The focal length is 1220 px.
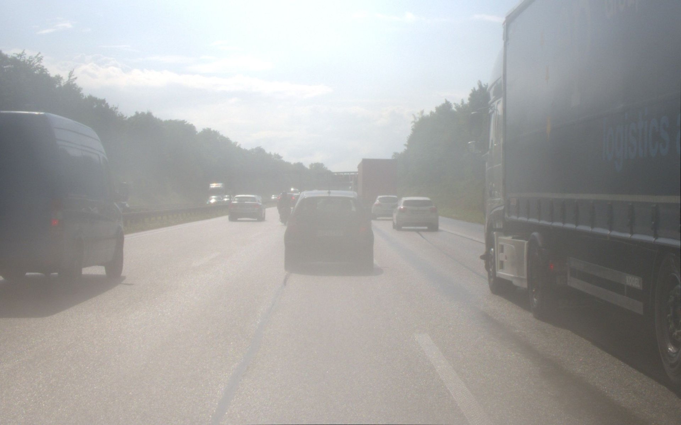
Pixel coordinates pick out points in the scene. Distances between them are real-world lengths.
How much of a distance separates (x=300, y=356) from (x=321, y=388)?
6.34ft

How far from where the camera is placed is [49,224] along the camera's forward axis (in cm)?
1635

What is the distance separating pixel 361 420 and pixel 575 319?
5874mm

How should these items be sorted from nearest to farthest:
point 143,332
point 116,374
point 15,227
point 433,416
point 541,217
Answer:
1. point 433,416
2. point 116,374
3. point 143,332
4. point 541,217
5. point 15,227

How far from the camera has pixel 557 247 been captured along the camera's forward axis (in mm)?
13890

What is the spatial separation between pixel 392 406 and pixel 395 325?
18.3 ft

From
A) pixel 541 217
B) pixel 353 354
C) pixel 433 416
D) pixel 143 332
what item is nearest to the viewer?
pixel 433 416

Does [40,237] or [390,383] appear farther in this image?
[40,237]

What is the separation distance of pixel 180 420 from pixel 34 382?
2.12m

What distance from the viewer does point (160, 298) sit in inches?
692

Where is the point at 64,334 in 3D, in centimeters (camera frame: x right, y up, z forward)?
(-296, -136, 1314)

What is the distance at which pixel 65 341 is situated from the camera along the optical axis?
12426 mm

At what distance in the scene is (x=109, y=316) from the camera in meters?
15.1

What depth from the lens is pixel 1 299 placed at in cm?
1681

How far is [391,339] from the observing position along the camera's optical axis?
42.3 feet

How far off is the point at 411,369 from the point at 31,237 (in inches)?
280

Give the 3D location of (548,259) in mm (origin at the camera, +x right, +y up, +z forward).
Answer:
(2474, -603, 14272)

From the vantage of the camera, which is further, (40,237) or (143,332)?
(40,237)

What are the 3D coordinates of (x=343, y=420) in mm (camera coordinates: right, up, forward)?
(35, -1442, 8315)

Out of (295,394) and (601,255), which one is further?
(601,255)

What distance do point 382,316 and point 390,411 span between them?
635 centimetres

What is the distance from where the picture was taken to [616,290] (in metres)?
13.5

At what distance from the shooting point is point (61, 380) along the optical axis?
9.83 m
